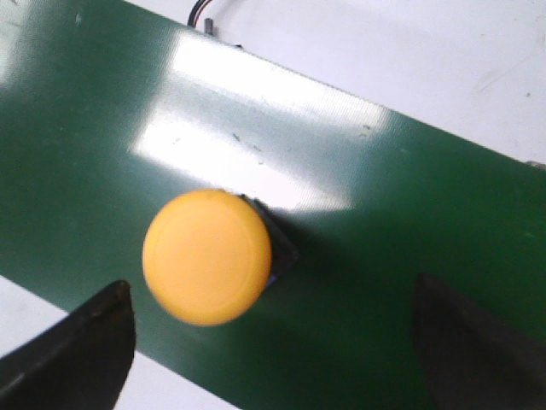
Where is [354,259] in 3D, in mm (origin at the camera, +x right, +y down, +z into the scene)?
(38, 29, 189)

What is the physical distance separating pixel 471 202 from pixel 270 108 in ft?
0.325

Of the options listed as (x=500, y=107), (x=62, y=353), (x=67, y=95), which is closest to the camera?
(x=62, y=353)

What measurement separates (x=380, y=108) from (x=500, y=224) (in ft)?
0.236

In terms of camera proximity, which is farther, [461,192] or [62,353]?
[461,192]

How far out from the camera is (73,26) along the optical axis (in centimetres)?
21.6

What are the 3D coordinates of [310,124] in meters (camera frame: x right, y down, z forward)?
(0.019, -0.033, 0.196)

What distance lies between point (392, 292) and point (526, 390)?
0.118 metres

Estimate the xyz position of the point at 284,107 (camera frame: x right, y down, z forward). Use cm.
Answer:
(0.7, -4.1, 19.8)

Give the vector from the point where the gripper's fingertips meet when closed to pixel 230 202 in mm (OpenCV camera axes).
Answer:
(-14, -30, 6)

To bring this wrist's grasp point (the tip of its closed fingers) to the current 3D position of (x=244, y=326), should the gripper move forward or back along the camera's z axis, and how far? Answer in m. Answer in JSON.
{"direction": "forward", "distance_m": 0.076}

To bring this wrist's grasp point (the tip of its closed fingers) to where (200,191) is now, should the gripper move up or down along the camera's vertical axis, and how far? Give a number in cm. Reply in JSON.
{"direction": "up", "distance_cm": 3.3}

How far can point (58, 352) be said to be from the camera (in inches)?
3.09

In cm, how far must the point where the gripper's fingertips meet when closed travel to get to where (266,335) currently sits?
8.1

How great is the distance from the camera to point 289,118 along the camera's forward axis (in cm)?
19.7

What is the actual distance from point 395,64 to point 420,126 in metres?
0.091

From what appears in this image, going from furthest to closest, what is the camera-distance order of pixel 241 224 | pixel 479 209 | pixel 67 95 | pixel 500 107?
pixel 500 107 > pixel 67 95 > pixel 479 209 > pixel 241 224

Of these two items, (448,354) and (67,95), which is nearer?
(448,354)

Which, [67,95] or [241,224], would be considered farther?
[67,95]

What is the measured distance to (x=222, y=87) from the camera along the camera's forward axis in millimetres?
203

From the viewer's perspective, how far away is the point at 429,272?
0.605 ft

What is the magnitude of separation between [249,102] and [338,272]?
0.293 feet

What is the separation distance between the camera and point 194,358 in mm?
194

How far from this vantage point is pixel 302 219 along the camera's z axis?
19.3cm

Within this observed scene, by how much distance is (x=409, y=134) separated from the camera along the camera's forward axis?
0.621 feet

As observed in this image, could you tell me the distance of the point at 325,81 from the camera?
266 mm

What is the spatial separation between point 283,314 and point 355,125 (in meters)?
0.092
